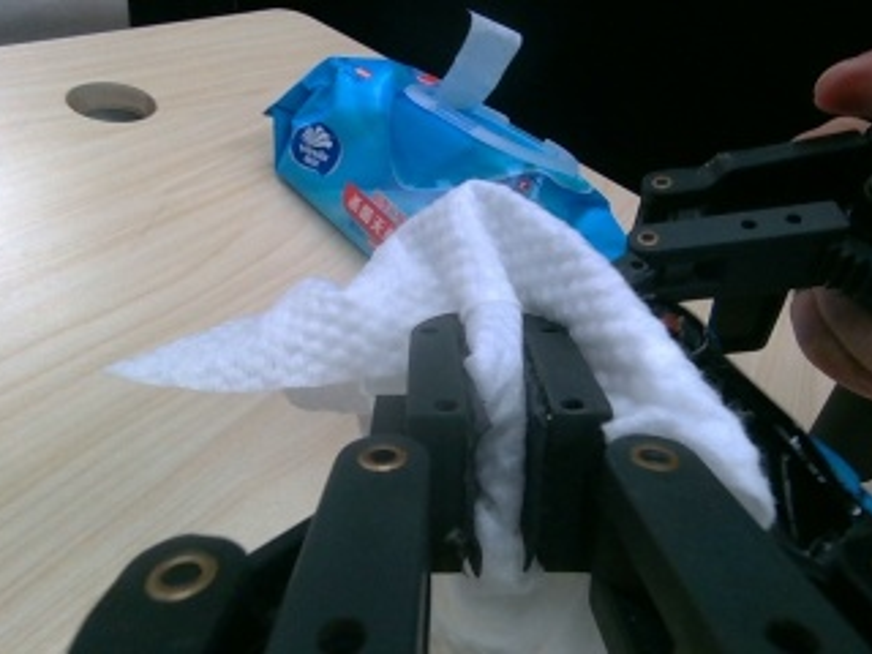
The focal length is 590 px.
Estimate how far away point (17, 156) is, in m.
0.302
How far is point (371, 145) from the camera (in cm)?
29.7
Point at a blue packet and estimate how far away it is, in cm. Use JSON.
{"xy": [382, 145], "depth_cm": 29.4}
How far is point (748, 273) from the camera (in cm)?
14.3
